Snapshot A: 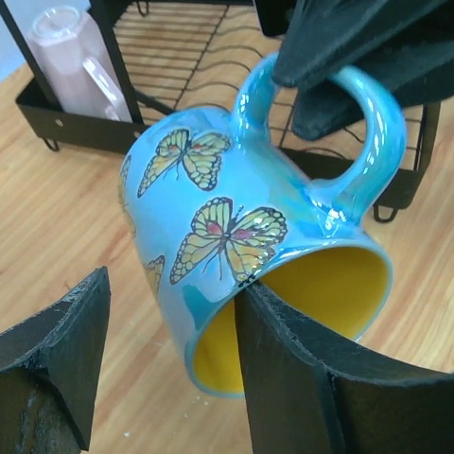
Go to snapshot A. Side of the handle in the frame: left.
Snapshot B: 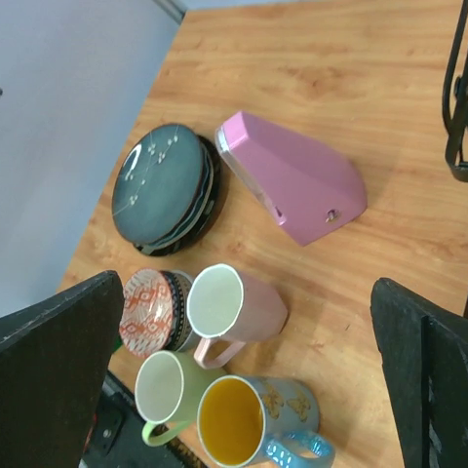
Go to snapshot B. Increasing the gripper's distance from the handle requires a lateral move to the left.
